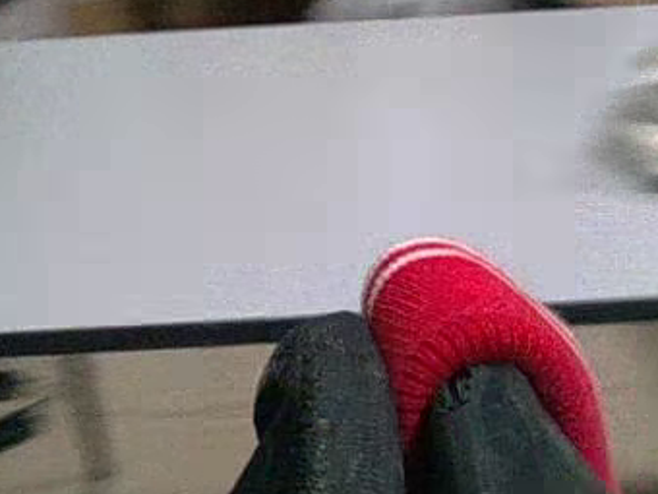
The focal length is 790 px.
Looking at this photo, what's the depth of the spot at pixel (x=194, y=332)? Roughly is fine. 37 centimeters.
the depth at the spot at pixel (x=211, y=285)? Roughly is fine. 41 centimeters.
which of the spot at pixel (x=455, y=305) and the spot at pixel (x=589, y=186) does the camera see from farther away The spot at pixel (x=589, y=186).
